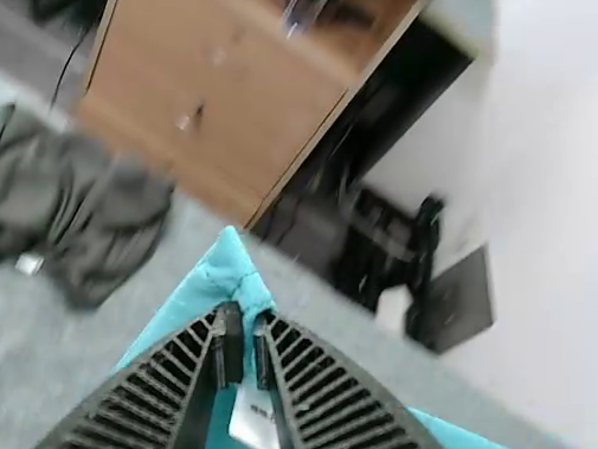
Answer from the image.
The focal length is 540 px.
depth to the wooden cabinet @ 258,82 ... 107.8 cm.
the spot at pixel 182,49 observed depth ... 107.2 cm.
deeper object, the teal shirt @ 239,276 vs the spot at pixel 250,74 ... The spot at pixel 250,74.
